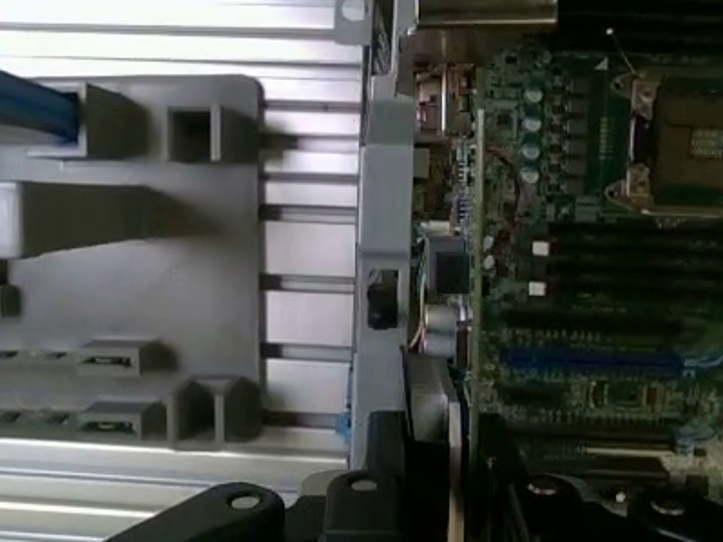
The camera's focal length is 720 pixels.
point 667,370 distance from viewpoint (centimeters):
37
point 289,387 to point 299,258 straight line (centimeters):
7
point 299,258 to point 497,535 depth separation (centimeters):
29
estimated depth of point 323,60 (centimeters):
39
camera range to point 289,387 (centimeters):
41
